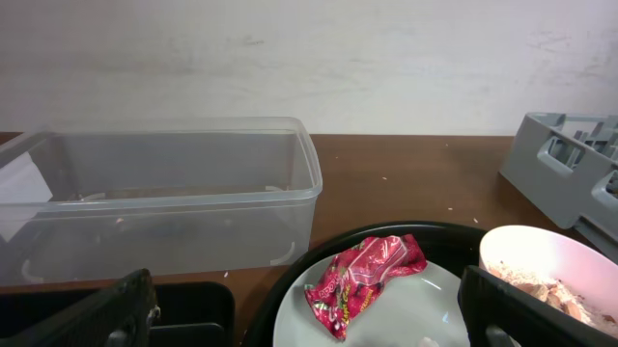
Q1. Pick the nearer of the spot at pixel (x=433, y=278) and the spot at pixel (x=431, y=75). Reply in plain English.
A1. Between the spot at pixel (x=433, y=278) and the spot at pixel (x=431, y=75), the lens is nearest to the spot at pixel (x=433, y=278).

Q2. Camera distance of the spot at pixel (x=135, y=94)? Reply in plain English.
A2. The depth of the spot at pixel (x=135, y=94) is 55.2 cm.

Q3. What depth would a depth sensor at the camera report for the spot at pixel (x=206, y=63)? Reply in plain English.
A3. The estimated depth of the spot at pixel (x=206, y=63) from the camera is 53.8 cm.

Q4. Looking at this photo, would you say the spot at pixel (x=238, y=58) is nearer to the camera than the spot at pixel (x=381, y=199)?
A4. No.

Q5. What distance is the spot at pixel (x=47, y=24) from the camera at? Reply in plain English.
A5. The z-distance from the camera to the spot at pixel (x=47, y=24) is 48.2 cm.

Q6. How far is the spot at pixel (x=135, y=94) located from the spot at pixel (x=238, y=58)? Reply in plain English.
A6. Going straight from the spot at pixel (x=135, y=94) to the spot at pixel (x=238, y=58) covers 19.6 cm.

